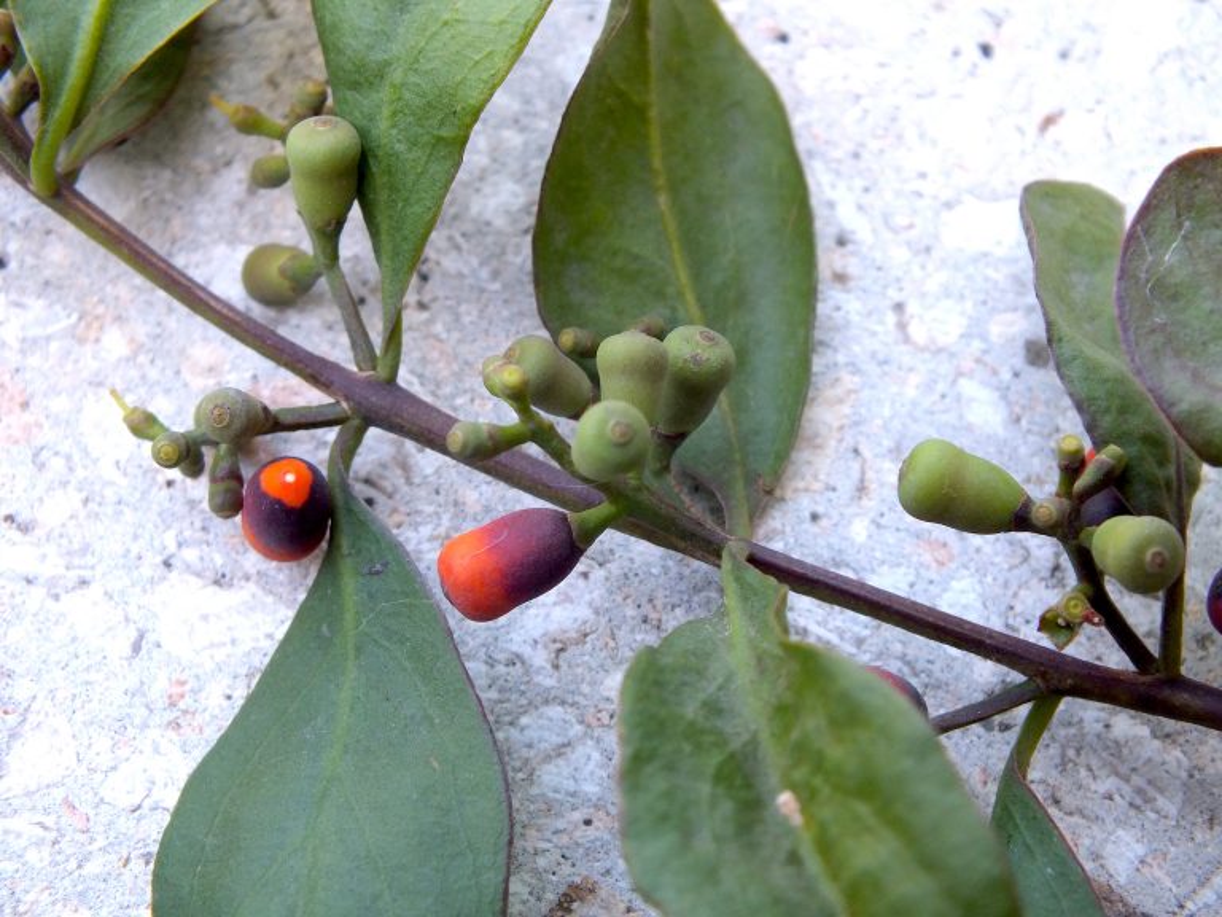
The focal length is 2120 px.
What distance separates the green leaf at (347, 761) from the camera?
14.9 cm.
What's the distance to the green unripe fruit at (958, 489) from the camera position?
14.2 cm.
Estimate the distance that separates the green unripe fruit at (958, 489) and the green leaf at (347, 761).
4.7 cm.
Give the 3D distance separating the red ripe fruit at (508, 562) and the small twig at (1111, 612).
4.3 cm.
